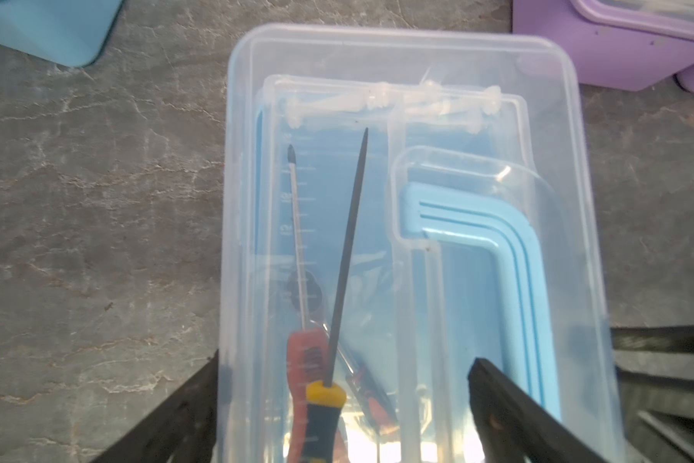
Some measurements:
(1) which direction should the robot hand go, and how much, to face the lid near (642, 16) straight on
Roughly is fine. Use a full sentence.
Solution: Pointing the fingers straight at the lid near (642, 16) calls for a shift of 21 cm to the right and 13 cm up.
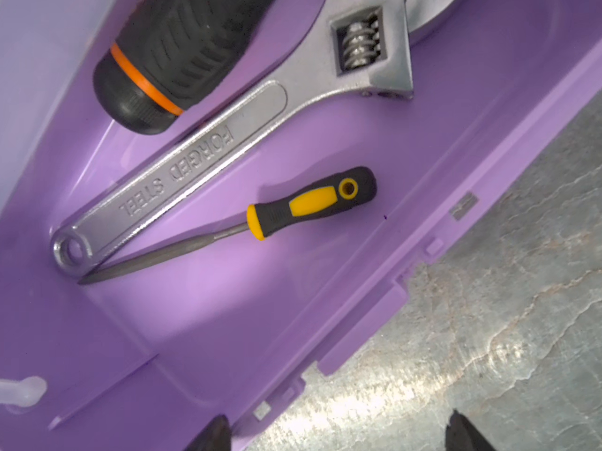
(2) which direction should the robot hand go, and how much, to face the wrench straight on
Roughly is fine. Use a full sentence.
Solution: Pointing the fingers straight at the wrench calls for a shift of 1 cm to the right and 10 cm up.
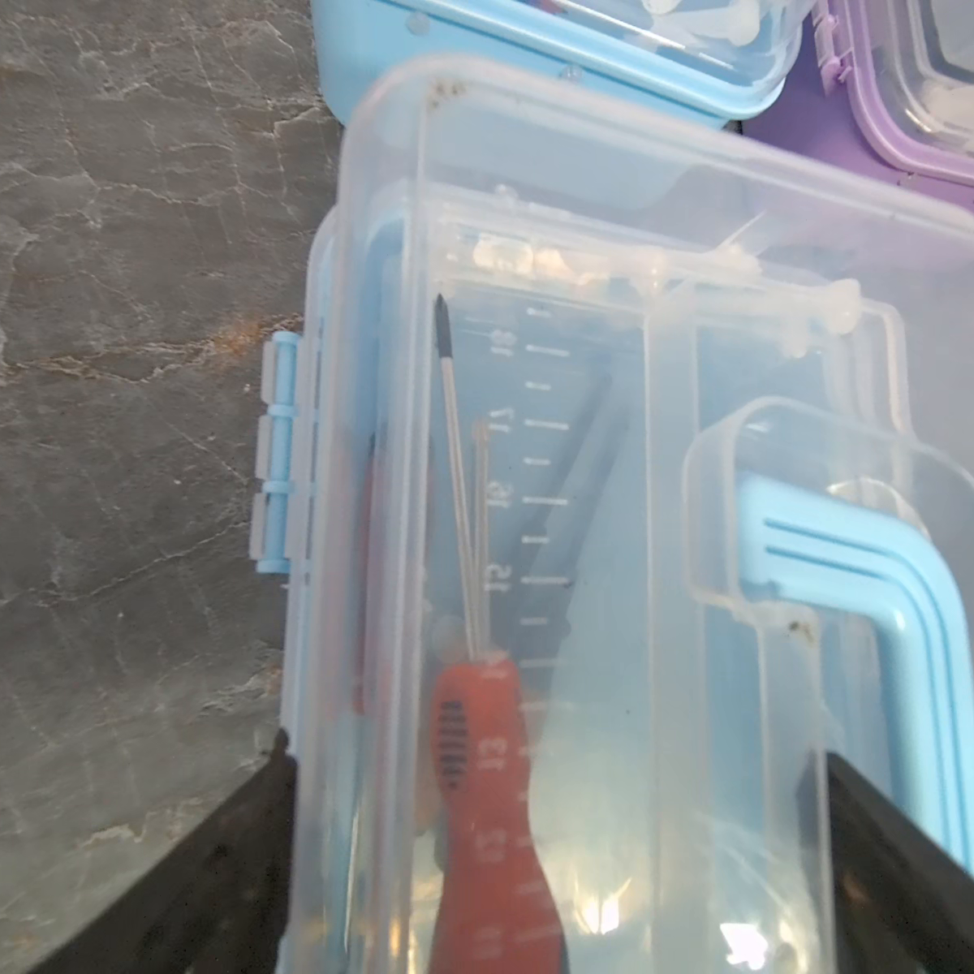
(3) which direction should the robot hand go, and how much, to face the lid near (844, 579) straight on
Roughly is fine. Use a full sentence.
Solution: Pointing the fingers straight at the lid near (844, 579) calls for a shift of 5 cm to the right and 3 cm up.
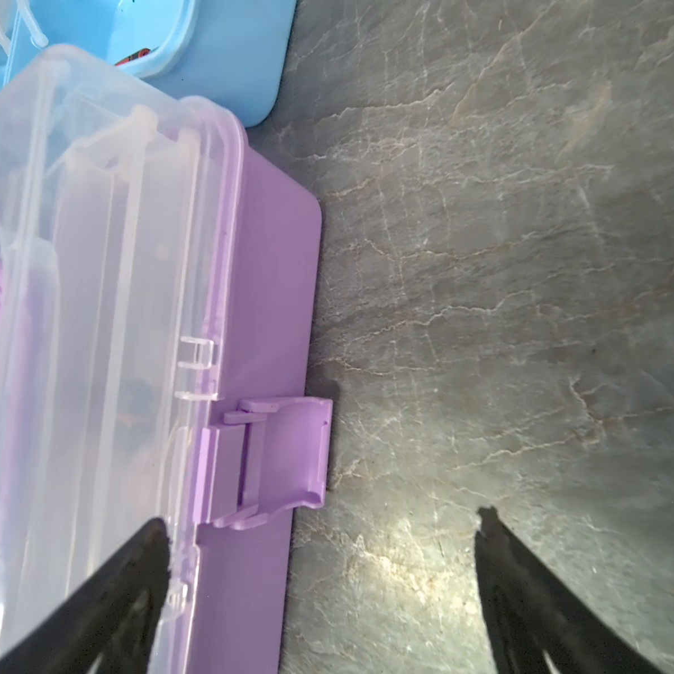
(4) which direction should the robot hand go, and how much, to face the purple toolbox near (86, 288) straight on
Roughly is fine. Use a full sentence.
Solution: Pointing the fingers straight at the purple toolbox calls for a shift of 7 cm to the left and 4 cm up.
